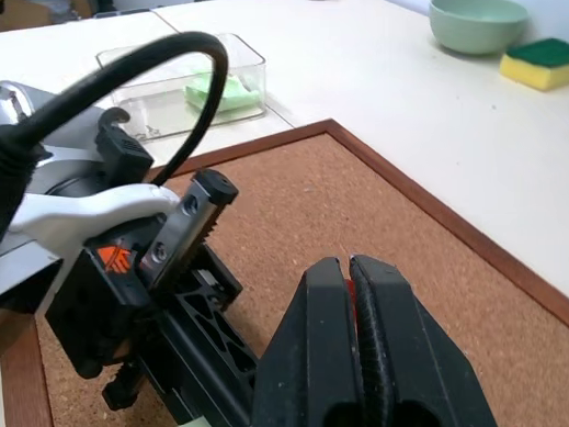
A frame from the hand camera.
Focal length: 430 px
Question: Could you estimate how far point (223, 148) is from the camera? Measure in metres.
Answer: Somewhere near 0.372 metres.

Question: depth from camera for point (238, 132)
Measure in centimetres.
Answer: Around 41.9 centimetres.

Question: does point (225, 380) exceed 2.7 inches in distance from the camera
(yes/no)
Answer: Yes.

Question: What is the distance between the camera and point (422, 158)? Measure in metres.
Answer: Roughly 0.380 metres from the viewpoint.

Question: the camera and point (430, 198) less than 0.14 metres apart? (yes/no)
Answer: No.

